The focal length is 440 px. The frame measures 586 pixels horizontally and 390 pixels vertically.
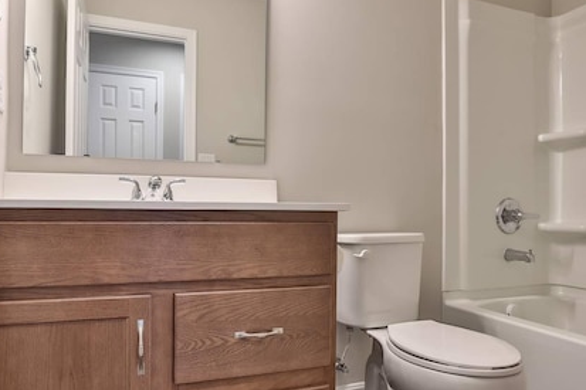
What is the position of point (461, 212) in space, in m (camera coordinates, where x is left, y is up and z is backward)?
(-0.80, -0.09, -2.12)

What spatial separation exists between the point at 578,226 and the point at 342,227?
1198mm

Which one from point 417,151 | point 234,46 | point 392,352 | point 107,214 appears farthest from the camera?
point 417,151

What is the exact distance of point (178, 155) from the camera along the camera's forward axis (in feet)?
5.42

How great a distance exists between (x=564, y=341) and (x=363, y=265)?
0.72 metres

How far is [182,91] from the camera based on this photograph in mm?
1679

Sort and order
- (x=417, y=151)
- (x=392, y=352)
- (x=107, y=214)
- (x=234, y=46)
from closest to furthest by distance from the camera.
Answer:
(x=107, y=214), (x=392, y=352), (x=234, y=46), (x=417, y=151)

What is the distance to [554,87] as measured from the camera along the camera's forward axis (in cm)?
241

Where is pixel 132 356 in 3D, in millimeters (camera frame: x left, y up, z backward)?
(379, -383, -1000)

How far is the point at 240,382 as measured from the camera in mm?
1111

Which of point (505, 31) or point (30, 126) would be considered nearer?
point (30, 126)

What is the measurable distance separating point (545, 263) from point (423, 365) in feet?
4.77

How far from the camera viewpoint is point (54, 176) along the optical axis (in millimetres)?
1476

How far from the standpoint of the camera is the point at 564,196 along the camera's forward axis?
2335 mm

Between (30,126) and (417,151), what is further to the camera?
(417,151)

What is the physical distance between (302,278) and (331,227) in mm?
167

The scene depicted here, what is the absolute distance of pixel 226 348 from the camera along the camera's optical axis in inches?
42.9

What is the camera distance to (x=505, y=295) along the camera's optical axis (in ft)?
7.22

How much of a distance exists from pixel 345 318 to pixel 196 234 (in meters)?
0.81

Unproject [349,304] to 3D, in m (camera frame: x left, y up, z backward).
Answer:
(-0.21, -0.41, -1.64)

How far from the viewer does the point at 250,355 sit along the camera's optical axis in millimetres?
1117

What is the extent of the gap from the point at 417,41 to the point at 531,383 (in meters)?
1.52

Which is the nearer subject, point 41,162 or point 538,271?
point 41,162
